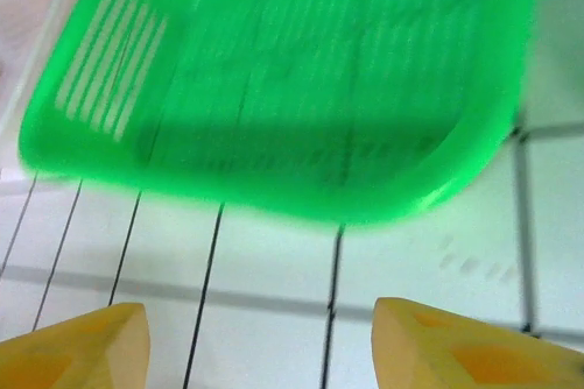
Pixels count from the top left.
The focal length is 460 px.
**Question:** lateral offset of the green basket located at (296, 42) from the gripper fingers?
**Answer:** Right: 1.4 inches

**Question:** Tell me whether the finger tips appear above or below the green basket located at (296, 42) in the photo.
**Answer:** Below

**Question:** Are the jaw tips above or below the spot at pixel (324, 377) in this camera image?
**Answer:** Above

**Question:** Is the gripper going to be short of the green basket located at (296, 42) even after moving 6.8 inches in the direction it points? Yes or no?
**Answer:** Yes

